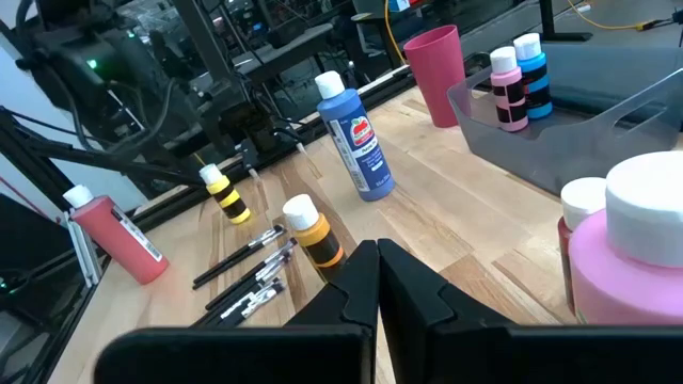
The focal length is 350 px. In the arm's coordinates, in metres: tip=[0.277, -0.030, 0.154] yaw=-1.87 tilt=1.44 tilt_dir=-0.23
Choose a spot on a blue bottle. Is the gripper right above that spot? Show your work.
Blue bottle: pixel (339, 107)
Spot straight below the gripper: below the picture
Gap right in the picture ≈ -0.035 m
Gap up in the picture ≈ 0.296 m
Picture right, in the arm's axes = (cos(yaw), sin(yaw)) = (cos(-1.87), sin(-1.87)) = (-0.295, -0.956)
Picture up, in the arm's axes = (-sin(yaw), cos(yaw)) = (0.956, -0.295)
Move = gap right × picture right + gap up × picture up = -0.035 × (-0.295, -0.956) + 0.296 × (0.956, -0.295) = (0.293, -0.054) m
Target = tip + move = (0.277, -0.030) + (0.293, -0.054) = (0.570, -0.084) m
Distance to move = √(0.293² + (-0.054)²) = 0.298 m
Lined up (within 0.02 m)? 0.298 ≥ 0.02, so no
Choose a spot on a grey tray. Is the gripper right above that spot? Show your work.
Grey tray: pixel (615, 118)
Spot straight below the gripper: below the picture
Gap right in the picture ≈ 0.174 m
Gap up in the picture ≈ 0.178 m
Picture right, in the arm's axes = (cos(yaw), sin(yaw)) = (cos(-1.87), sin(-1.87)) = (-0.295, -0.956)
Picture up, in the arm's axes = (-sin(yaw), cos(yaw)) = (0.956, -0.295)
Move = gap right × picture right + gap up × picture up = 0.174 × (-0.295, -0.956) + 0.178 × (0.956, -0.295) = (0.119, -0.219) m
Target = tip + move = (0.277, -0.030) + (0.119, -0.219) = (0.396, -0.249) m
Distance to move = √(0.119² + (-0.219)²) = 0.249 m
Lined up (within 0.02 m)? 0.249 ≥ 0.02, so no
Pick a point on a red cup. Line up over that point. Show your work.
Red cup: pixel (432, 49)
Spot straight below the gripper: below the picture
Gap right in the picture ≈ 0.095 m
Gap up in the picture ≈ 0.410 m
Picture right, in the arm's axes = (cos(yaw), sin(yaw)) = (cos(-1.87), sin(-1.87)) = (-0.295, -0.956)
Picture up, in the arm's axes = (-sin(yaw), cos(yaw)) = (0.956, -0.295)
Move = gap right × picture right + gap up × picture up = 0.095 × (-0.295, -0.956) + 0.410 × (0.956, -0.295) = (0.364, -0.212) m
Target = tip + move = (0.277, -0.030) + (0.364, -0.212) = (0.641, -0.242) m
Distance to move = √(0.364² + (-0.212)²) = 0.421 m
Lined up before the move (within 0.02 m)? 0.421 ≥ 0.02, so no
